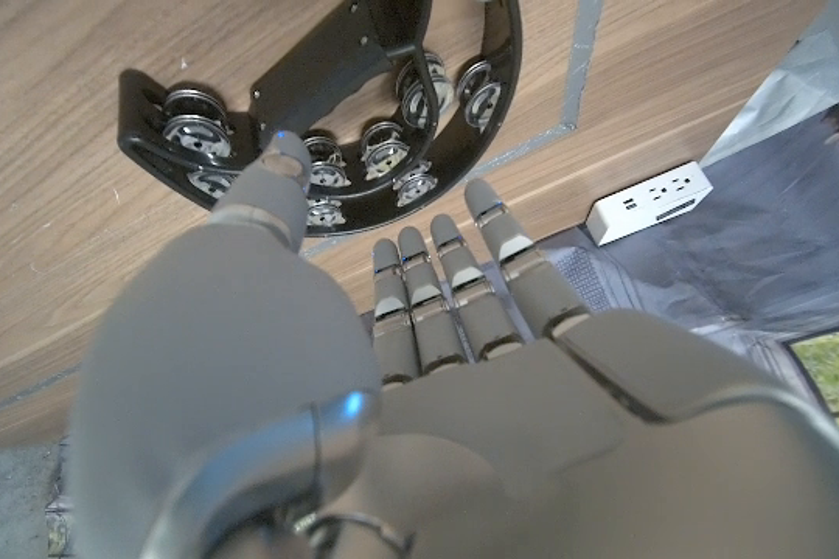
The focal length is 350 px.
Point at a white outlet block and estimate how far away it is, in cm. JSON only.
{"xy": [651, 196], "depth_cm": 49.4}
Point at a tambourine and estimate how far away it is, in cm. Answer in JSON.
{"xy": [359, 107], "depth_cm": 25.5}
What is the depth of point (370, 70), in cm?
18.3
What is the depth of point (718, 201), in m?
0.520
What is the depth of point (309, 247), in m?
0.412
